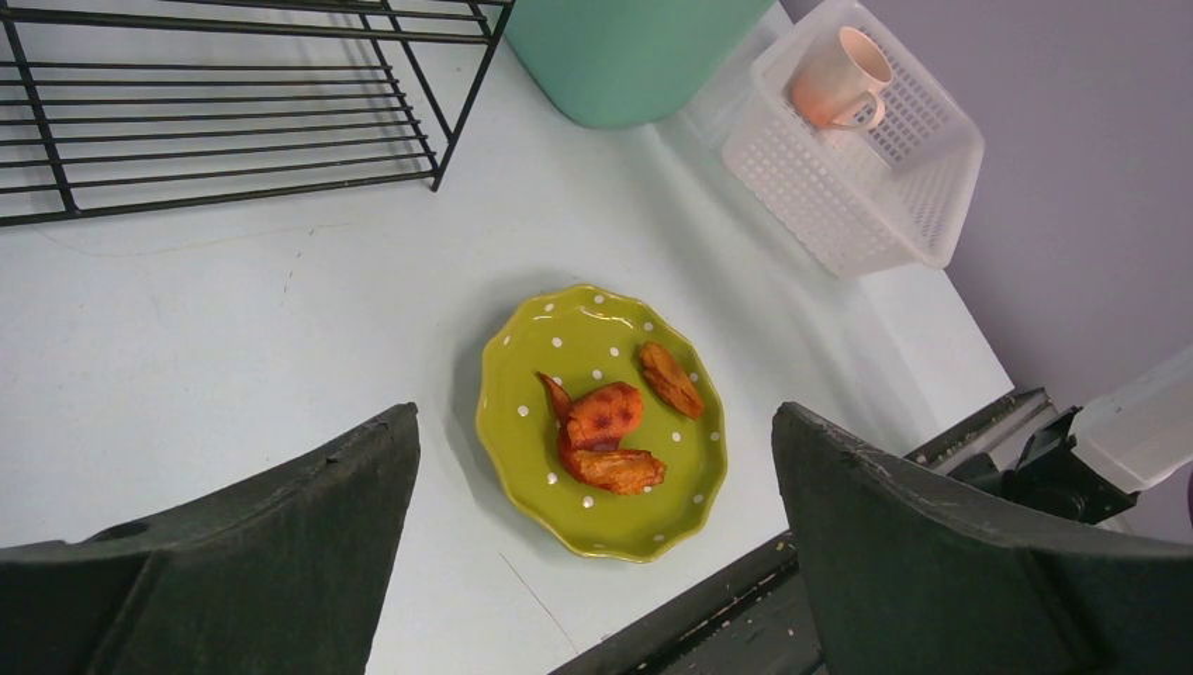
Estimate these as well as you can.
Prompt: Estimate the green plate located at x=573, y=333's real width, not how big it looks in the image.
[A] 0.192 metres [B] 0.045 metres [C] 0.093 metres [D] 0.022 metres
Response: A

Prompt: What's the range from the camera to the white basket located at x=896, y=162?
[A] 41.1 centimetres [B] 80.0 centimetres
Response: B

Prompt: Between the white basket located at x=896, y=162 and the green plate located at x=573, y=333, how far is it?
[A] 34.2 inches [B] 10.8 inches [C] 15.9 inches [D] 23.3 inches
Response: D

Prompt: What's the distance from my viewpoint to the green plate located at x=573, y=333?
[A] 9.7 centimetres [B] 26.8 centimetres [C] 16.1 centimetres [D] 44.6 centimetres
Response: D

